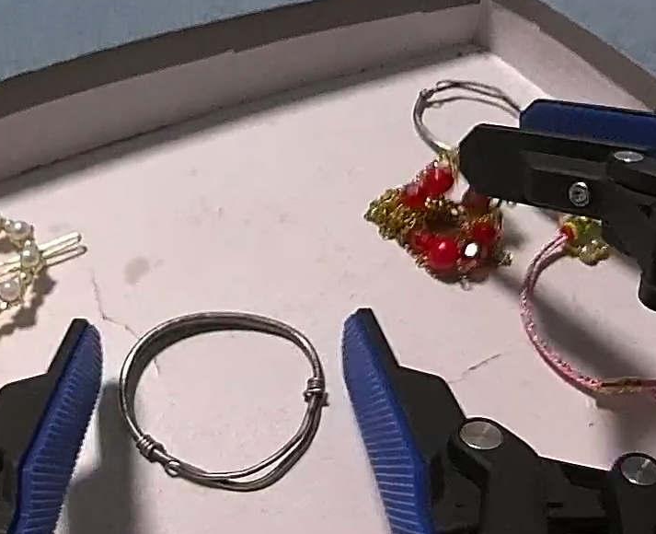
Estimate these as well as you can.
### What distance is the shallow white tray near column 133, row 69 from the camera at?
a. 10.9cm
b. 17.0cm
b

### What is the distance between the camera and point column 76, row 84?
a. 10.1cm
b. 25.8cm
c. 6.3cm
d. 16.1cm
d

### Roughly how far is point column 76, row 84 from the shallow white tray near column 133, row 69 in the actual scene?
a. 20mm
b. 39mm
a

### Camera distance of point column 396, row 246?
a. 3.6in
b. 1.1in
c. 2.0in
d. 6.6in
d

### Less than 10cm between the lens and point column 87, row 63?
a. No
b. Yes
a

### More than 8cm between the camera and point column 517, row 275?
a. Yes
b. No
a

